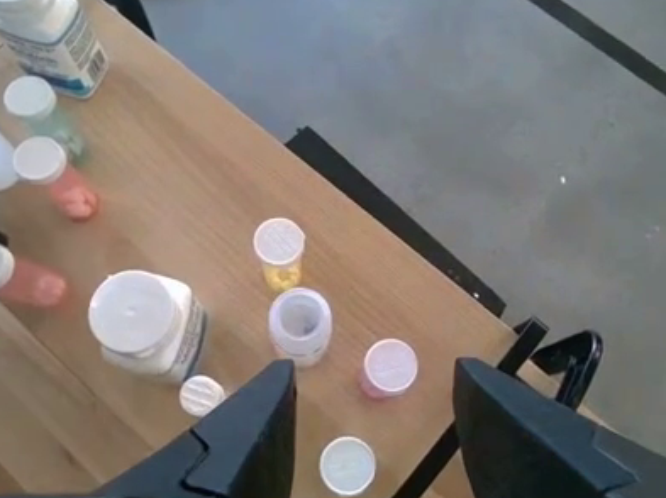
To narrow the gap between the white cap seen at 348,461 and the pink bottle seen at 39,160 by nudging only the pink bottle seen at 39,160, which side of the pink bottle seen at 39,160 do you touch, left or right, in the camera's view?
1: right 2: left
2
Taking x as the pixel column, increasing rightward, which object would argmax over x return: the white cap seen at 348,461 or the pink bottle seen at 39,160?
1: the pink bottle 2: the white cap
2
